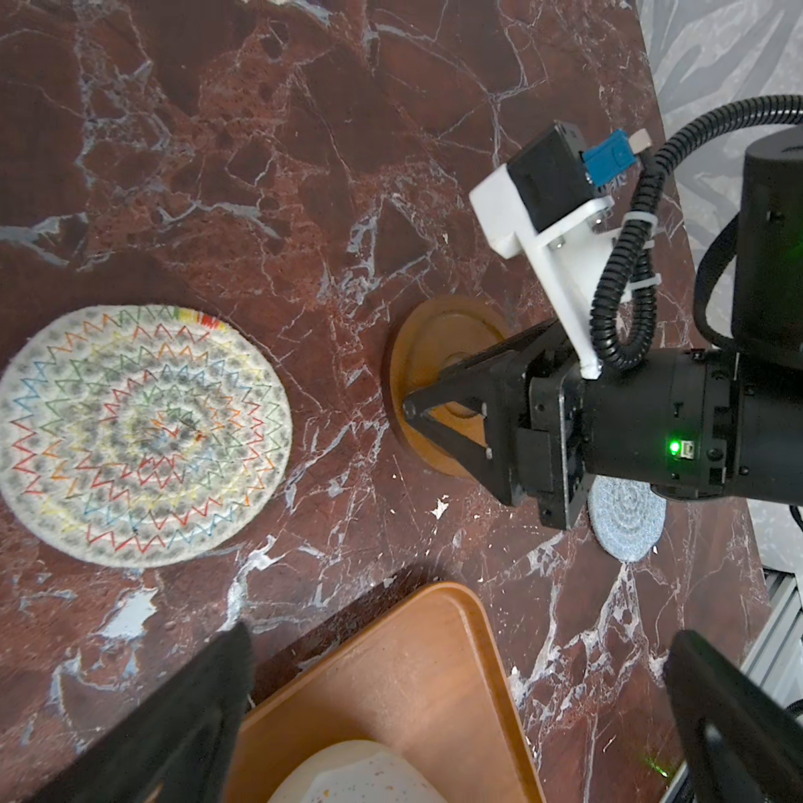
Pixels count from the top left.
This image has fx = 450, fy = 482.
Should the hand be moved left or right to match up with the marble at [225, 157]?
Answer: left
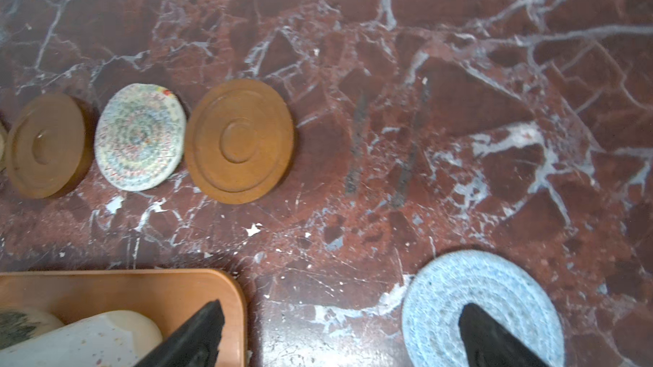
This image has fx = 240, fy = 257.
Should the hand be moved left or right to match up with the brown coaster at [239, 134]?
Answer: left
